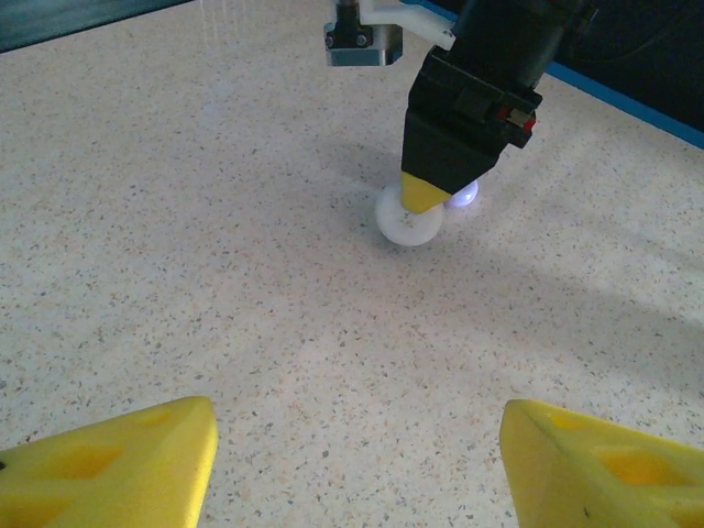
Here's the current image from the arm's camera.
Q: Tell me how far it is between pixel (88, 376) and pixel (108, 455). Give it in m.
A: That's roughly 0.223m.
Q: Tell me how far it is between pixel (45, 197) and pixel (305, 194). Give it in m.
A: That's roughly 0.205m.
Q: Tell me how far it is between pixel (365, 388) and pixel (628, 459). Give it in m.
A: That's roughly 0.217m.
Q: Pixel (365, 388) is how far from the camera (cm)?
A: Maybe 27.4cm.
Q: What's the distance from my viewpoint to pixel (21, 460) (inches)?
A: About 2.6in from the camera.
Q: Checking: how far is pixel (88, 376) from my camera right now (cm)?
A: About 25.6cm from the camera.
